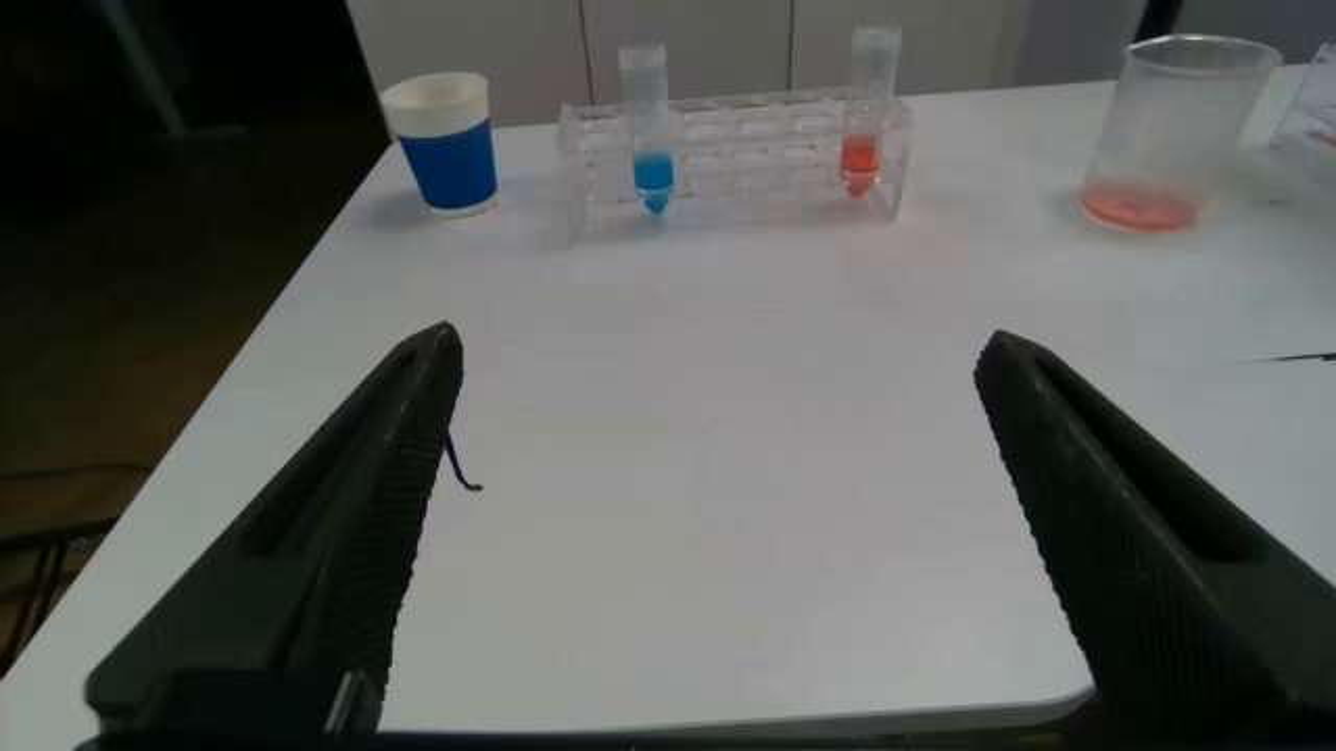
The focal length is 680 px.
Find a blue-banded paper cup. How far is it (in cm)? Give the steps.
Location: (433, 105)
Edges: (432, 76), (445, 215)
Size in the image = √((445 − 432)² + (215 − 76)²) = 140 px
Physical size ≈ 10.5 cm
Depth = focal length × physical size / size in the image = 680 × 10.5 / 140 = 51.0 cm
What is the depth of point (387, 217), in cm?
54.0
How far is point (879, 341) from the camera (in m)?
0.379
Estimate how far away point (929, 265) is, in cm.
43.3
